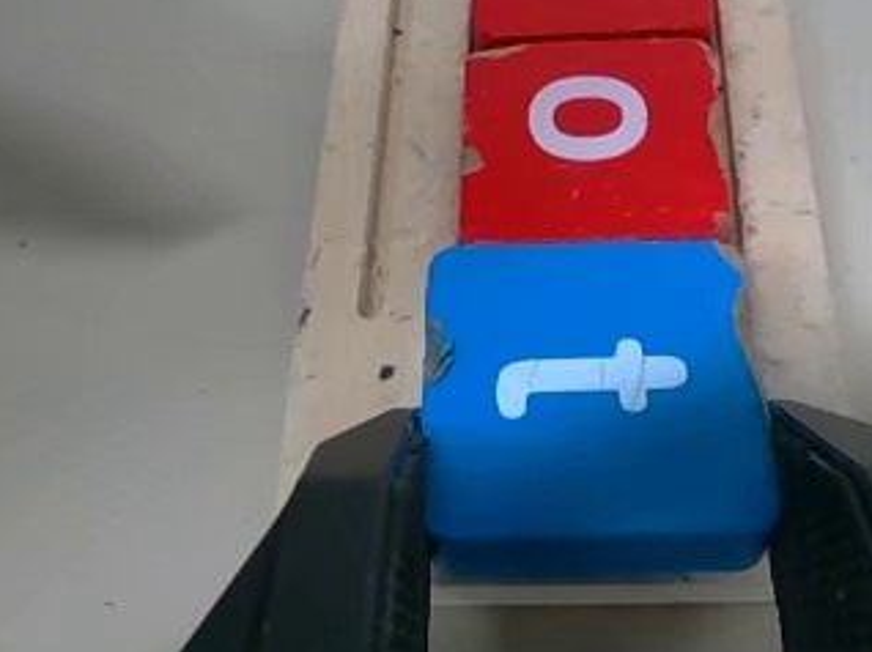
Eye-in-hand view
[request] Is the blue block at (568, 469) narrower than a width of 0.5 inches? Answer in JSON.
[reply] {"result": false}
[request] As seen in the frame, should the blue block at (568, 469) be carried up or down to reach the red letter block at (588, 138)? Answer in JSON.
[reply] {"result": "up"}
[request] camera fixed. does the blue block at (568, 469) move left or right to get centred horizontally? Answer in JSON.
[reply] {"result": "left"}
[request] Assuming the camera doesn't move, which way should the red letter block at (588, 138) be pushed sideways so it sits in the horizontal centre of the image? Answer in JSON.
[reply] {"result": "left"}
